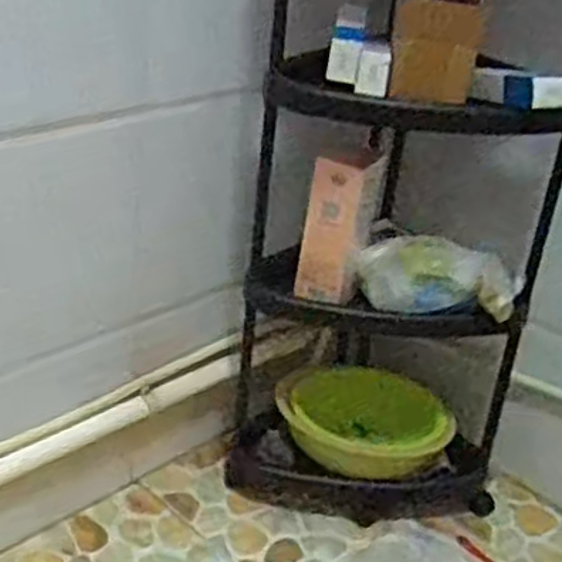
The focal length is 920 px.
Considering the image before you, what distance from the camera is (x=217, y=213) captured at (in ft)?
4.042

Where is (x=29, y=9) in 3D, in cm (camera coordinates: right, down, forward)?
(-27.8, -30.0, 98.3)

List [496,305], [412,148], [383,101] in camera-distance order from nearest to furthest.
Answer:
[383,101], [496,305], [412,148]

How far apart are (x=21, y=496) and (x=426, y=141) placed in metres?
0.728

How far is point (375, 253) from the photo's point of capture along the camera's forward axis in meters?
1.182

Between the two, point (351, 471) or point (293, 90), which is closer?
point (293, 90)

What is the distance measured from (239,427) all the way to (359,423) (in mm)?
173

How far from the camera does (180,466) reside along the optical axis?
135.0 cm

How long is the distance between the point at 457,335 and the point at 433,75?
41.9cm

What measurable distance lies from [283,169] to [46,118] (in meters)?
0.288

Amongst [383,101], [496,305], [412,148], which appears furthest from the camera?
[412,148]

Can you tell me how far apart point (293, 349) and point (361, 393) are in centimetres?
11.6

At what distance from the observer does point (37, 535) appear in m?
1.264

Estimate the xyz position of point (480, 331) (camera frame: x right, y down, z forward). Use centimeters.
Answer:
(26.3, 6.6, 123.7)

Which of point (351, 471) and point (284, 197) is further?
point (351, 471)

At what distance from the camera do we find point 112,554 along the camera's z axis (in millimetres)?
1247

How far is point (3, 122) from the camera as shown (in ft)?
3.359

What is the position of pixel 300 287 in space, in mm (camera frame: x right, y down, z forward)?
(25, 8, 1200)

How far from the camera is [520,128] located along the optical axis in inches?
39.59

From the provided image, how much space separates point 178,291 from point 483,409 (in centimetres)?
45.4

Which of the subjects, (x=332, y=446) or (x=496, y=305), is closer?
(x=496, y=305)

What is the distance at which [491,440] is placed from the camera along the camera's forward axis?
1323 mm

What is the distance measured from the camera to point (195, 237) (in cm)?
124.0
